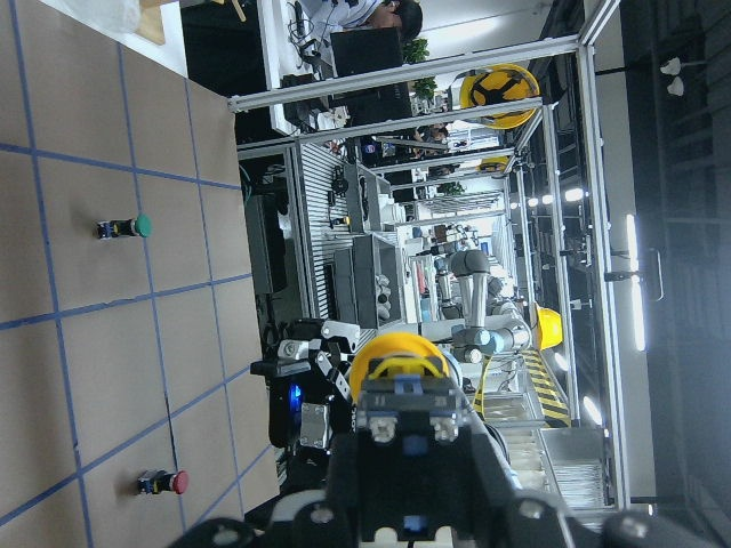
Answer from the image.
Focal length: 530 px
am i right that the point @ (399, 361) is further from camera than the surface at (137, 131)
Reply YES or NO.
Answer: NO
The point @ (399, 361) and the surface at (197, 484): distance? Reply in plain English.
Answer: Just about 108.0 centimetres.
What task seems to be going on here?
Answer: Probably robotic pick-and-place of small objects
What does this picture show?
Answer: A sideways view from a robot's gripper camera shows a tan, grid-lined surface with two small capped objects on it, beside a busy robotics lab.
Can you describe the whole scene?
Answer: The view is turned on its side, with a tan surface marked by blue grid lines on the left holding two small dark cylinder-like objects, one with a green end and one with a red end. A dark gripper mechanism fills the bottom of the view. Beyond it is a workshop or lab with metal frames, robot arms, yellow hard-hat-like objects, shelving, computer equipment and bright ceiling lights.
